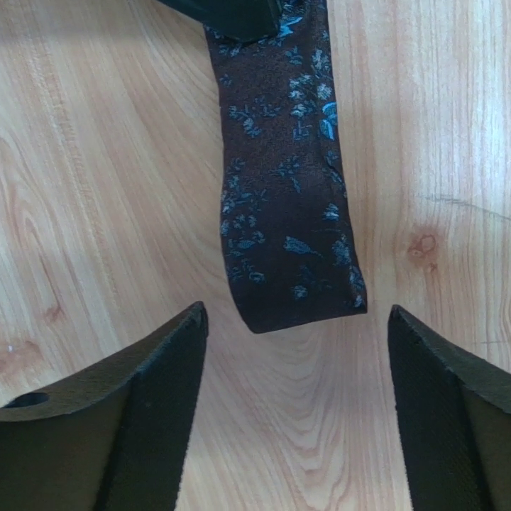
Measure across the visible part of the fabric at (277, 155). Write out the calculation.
Real size: about 8.0 cm
Edges: (262, 39), (301, 323)
Size in the image = sqrt((301 - 262)^2 + (323 - 39)^2) = 287 px
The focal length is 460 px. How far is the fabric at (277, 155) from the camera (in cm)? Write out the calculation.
Distance = focal length * real size / size in the image = 460 * 8.0 / 287 = 12.8 cm
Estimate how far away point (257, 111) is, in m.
0.126
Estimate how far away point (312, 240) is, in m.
0.121
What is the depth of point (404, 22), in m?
0.139
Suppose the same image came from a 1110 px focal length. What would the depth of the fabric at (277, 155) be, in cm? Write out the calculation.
Distance = focal length * real size / size in the image = 1110 * 8.0 / 287 = 30.9 cm
